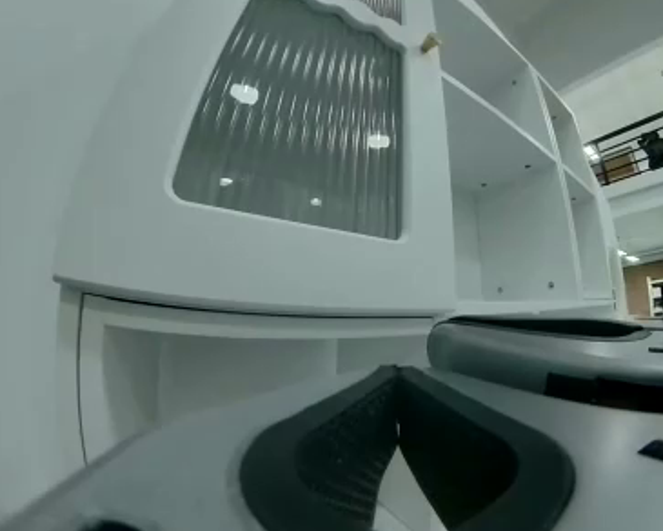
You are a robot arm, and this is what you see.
Question: i need the depth for the spot at 197,82
Answer: 6.7 inches.

Question: Along the viewing direction, how far away is the spot at 218,133?
Answer: 7.2 inches.

Question: Need depth of the spot at 282,115 from the camera.
Answer: 8.0 inches.

Question: Length of the straight line joining the spot at 275,311 and the spot at 209,50?
Answer: 7.9 inches.

